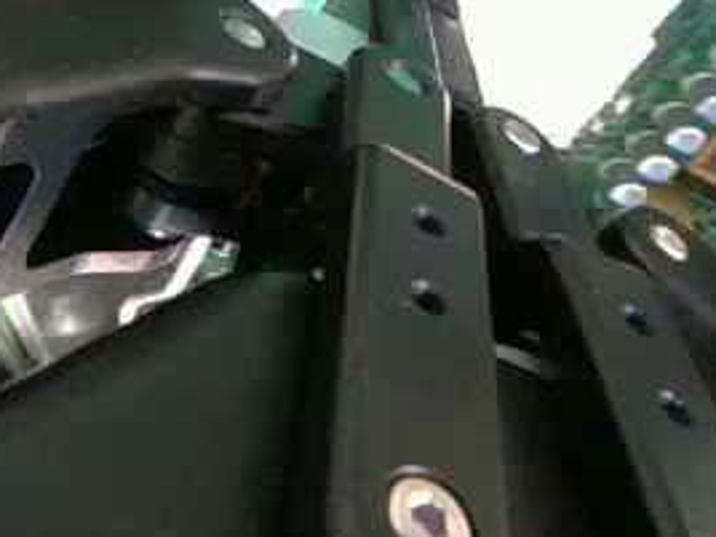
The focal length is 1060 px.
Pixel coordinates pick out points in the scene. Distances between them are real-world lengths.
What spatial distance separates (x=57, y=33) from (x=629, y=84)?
0.123 metres

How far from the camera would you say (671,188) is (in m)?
0.209

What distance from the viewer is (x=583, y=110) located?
0.634ft

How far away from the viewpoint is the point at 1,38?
90mm

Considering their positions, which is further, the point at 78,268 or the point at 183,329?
the point at 78,268

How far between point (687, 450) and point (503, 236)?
33 millimetres

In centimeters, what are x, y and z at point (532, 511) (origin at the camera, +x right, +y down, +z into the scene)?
(1.3, 1.8, 8.3)

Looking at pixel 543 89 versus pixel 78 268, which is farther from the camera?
pixel 543 89

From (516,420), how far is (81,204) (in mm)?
51

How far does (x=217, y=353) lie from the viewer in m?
0.079

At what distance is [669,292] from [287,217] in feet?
0.136

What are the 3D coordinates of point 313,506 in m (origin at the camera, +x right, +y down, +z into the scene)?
(-0.003, 0.014, 0.067)

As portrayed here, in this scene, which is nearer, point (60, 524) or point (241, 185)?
point (60, 524)

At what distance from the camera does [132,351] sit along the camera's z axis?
0.249 ft

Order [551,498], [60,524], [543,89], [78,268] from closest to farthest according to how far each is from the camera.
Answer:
1. [60,524]
2. [551,498]
3. [78,268]
4. [543,89]

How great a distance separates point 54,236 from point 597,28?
0.111 meters

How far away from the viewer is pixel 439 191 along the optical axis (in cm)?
9.9

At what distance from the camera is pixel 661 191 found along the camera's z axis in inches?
8.23

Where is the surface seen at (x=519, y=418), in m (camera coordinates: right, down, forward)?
(0.013, 0.012, 0.091)

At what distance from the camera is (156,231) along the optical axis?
4.42 inches

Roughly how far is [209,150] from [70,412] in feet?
0.157

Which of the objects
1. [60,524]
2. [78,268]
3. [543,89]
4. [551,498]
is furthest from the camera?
[543,89]

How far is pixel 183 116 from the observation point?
0.108 m
